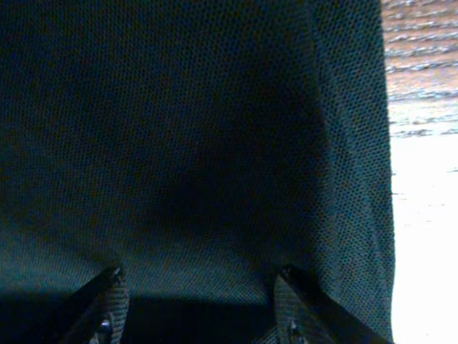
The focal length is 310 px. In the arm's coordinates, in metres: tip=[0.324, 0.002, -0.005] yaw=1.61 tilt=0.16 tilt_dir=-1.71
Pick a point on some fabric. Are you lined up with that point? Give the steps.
Fabric: pixel (148, 137)
Where the gripper would land: (201, 275)
Error right in the picture ≈ -0.014 m
Error up in the picture ≈ 0.045 m
Picture right, in the arm's axes = (cos(yaw), sin(yaw)) = (cos(1.61), sin(1.61)) = (-0.039, 0.999)
Picture up, in the arm's axes = (-sin(yaw), cos(yaw)) = (-0.999, -0.039)
Move = error right × picture right + error up × picture up = -0.014 × (-0.039, 0.999) + 0.045 × (-0.999, -0.039) = (-0.044, -0.016) m
Goal = tip + move = (0.324, 0.002) + (-0.044, -0.016) = (0.280, -0.014) m
Length of the move = √((-0.044)² + (-0.016)²) = 0.047 m
Lined up (within 0.02 m)? 0.047 ≥ 0.02, so no
